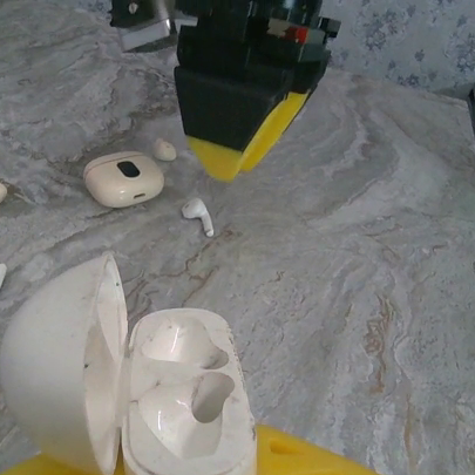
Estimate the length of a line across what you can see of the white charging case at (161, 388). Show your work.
True size ≈ 3.5 cm
Edges: (87, 472), (223, 319)
Size in pixels = √((223 - 87)² + (472 - 319)²) = 205 px
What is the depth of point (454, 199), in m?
0.38
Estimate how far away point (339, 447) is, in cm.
21.6
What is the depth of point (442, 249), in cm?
33.0
